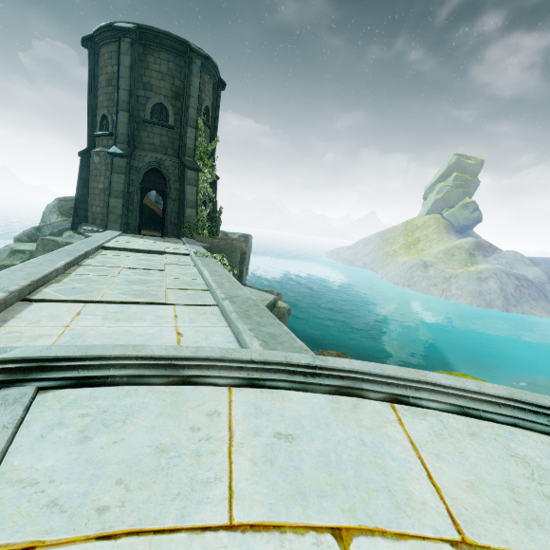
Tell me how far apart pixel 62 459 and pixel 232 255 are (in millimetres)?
15077

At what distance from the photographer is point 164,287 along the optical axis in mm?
6122

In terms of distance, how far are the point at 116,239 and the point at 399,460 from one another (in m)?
12.9

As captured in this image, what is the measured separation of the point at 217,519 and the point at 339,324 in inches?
1563

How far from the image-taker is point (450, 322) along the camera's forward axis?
3330cm

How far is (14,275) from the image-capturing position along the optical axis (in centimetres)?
487

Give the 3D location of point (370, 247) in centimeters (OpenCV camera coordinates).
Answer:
(2089, -586, 6674)

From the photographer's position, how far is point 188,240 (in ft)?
49.4

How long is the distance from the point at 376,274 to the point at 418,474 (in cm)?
5632

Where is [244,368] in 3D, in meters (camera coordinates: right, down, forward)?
(-0.29, 0.89, 2.86)

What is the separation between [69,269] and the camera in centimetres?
660

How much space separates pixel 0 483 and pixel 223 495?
3.77 ft

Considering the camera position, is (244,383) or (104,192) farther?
(104,192)

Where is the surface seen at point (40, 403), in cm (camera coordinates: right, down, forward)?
(-171, 94, 218)

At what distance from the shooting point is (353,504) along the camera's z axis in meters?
1.71

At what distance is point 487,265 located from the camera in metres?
40.1

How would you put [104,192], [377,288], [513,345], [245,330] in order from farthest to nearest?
1. [377,288]
2. [513,345]
3. [104,192]
4. [245,330]

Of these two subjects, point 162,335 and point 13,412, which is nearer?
point 13,412

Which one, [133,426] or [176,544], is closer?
[176,544]

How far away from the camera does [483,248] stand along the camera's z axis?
44844 mm

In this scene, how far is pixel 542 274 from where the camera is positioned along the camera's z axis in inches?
1620

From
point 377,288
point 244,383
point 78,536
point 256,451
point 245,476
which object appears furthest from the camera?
point 377,288

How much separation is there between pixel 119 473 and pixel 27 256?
16.5 meters
